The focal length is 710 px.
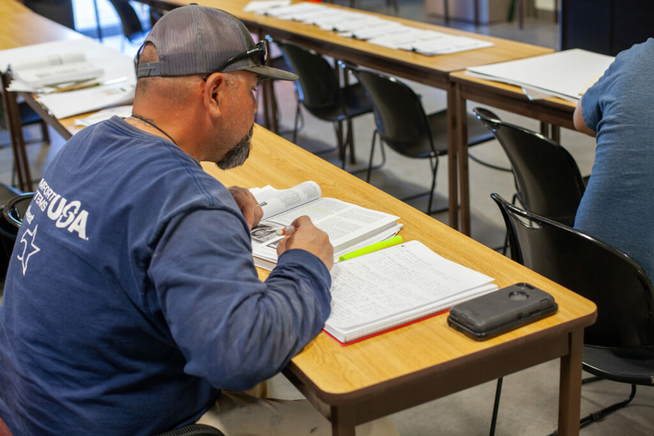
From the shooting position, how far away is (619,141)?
1.56 metres

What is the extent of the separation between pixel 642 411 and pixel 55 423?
1.63 m

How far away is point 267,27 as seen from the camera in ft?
13.7

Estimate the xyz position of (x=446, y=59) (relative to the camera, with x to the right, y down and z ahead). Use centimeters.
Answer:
(51, -67, 301)

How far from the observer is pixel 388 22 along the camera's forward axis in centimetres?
390

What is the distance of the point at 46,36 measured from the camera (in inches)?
170

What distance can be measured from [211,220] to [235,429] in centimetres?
53

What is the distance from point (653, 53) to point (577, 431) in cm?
87

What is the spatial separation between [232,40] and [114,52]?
2.68 m

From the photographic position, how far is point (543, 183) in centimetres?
228

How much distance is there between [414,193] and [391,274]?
2.58 meters

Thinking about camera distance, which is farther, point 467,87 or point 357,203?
point 467,87

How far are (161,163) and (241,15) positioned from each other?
12.1 feet

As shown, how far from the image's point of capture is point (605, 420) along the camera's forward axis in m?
2.03

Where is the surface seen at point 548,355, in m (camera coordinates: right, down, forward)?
(0.36, 0.22, 1.16)

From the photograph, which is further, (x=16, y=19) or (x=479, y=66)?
(x=16, y=19)

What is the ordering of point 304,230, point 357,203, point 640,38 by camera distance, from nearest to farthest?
point 304,230
point 357,203
point 640,38

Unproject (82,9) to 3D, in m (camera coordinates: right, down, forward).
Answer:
(-3.17, -2.70, 9.22)

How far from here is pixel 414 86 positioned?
5914mm

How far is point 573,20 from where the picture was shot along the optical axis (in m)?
5.32

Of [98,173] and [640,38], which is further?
[640,38]

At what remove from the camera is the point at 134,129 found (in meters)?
1.19

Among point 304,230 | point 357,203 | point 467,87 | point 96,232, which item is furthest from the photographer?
point 467,87
